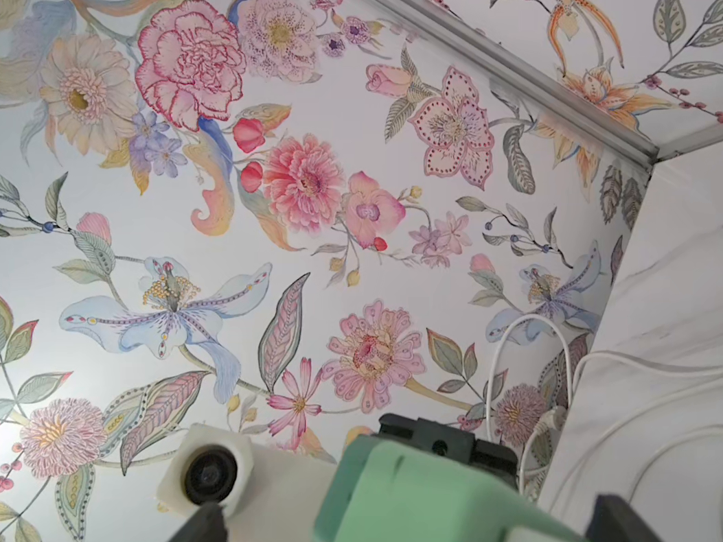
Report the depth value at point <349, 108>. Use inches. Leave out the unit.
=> 26.8
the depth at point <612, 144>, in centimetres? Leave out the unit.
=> 71.6
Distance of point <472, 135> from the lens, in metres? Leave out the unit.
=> 0.707
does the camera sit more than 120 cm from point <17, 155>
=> No
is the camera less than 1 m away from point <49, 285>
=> Yes
